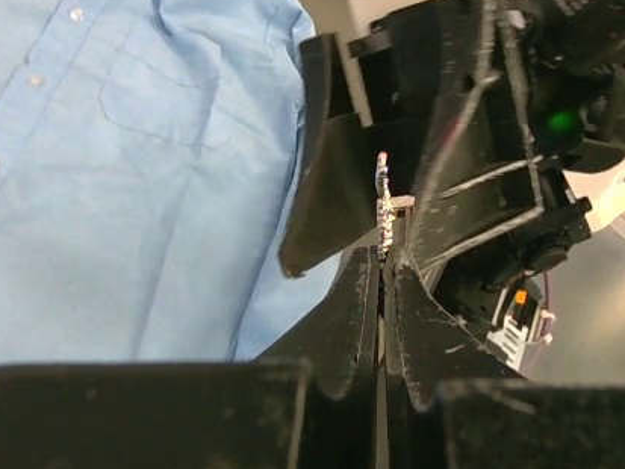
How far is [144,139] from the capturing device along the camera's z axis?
49.5 cm

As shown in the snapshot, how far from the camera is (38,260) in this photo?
41.5 centimetres

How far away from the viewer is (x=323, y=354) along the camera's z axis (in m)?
0.084

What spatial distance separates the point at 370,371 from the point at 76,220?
40.1 centimetres

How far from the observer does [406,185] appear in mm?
287

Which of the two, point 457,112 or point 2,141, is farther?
point 2,141

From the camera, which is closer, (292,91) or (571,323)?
(292,91)

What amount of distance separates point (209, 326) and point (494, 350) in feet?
0.927

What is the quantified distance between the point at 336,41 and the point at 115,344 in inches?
9.96

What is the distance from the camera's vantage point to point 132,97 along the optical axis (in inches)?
20.13

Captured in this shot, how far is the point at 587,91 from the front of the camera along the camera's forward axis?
32.9 centimetres

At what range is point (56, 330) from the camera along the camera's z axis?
15.80 inches

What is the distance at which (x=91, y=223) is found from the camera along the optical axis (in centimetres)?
44.4

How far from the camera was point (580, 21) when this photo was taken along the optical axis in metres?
0.277

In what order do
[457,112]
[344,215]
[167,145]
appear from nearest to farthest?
[457,112]
[344,215]
[167,145]

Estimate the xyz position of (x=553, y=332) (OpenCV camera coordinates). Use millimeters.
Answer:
(261, 107, 627)

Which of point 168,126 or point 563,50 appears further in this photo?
point 168,126

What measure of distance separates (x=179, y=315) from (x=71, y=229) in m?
0.096

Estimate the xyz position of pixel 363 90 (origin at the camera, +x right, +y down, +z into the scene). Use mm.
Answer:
(27, -77, 309)

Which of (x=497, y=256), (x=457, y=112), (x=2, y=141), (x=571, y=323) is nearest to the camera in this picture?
(x=457, y=112)

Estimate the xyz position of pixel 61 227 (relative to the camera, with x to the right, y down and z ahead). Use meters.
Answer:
(-0.174, -0.006, 0.433)

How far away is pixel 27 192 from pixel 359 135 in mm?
261

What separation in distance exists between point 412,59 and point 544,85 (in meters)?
0.096
